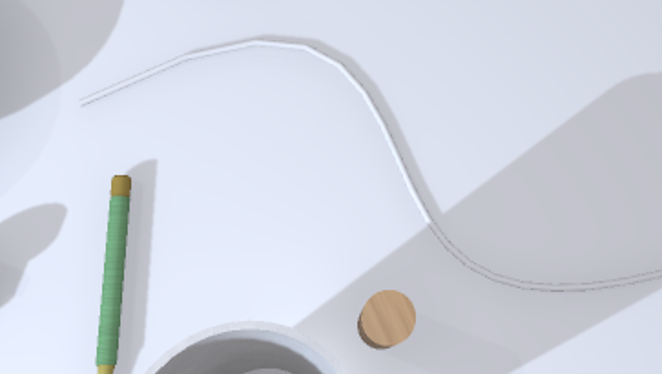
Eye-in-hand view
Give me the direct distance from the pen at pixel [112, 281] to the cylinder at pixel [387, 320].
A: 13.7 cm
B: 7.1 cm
A
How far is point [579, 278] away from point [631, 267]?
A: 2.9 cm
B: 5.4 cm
A
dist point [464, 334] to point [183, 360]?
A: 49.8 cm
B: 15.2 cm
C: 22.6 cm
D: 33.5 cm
B
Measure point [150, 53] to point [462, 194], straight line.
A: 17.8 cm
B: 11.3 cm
A
